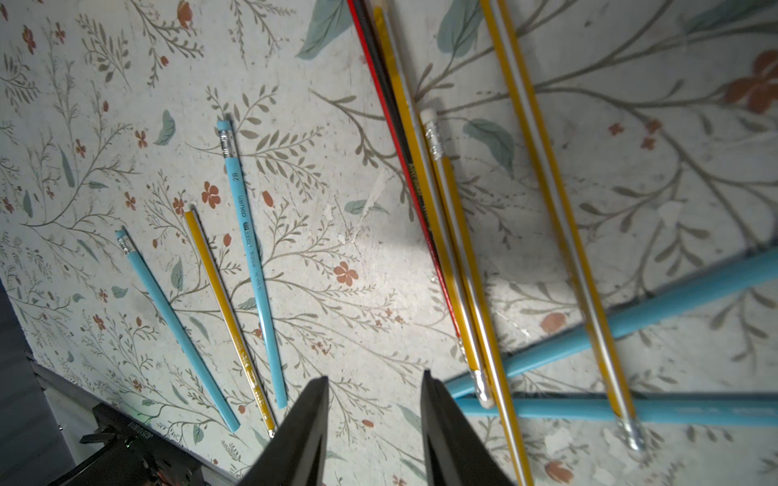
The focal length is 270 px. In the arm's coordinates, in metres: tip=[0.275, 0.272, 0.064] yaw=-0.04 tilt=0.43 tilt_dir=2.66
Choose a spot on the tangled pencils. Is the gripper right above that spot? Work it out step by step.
Tangled pencils: at (459, 269)
Spot straight below the gripper: (419, 312)
Gap right in the picture ≈ 0.020 m
Gap up in the picture ≈ 0.029 m
Picture right, in the arm's axes = (cos(yaw), sin(yaw)) = (cos(-0.04), sin(-0.04)) = (0.999, -0.040)
Picture up, in the arm's axes = (-sin(yaw), cos(yaw)) = (0.040, 0.999)
Move = gap right × picture right + gap up × picture up = 0.020 × (0.999, -0.040) + 0.029 × (0.040, 0.999) = (0.021, 0.028) m
Target = tip + move = (0.275, 0.272) + (0.021, 0.028) = (0.296, 0.300) m
Distance to move = √(0.021² + 0.028²) = 0.035 m
Lined up (within 0.02 m)? 0.035 ≥ 0.02, so no
